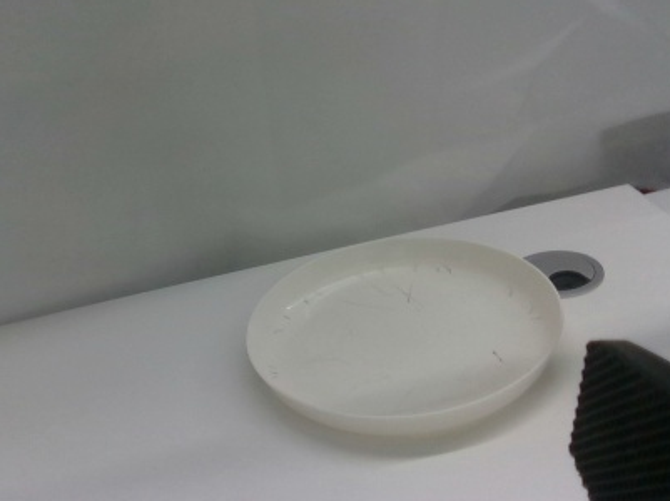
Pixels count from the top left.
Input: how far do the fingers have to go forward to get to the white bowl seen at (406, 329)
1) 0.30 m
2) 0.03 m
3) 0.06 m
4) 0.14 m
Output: 1) 0.30 m
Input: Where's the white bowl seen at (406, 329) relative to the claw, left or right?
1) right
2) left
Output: 1) right
